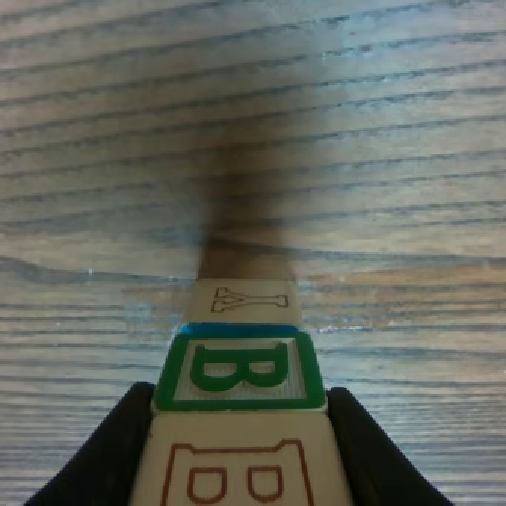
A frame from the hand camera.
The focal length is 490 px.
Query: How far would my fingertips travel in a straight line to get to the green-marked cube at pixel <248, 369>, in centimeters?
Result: 0.9 centimeters
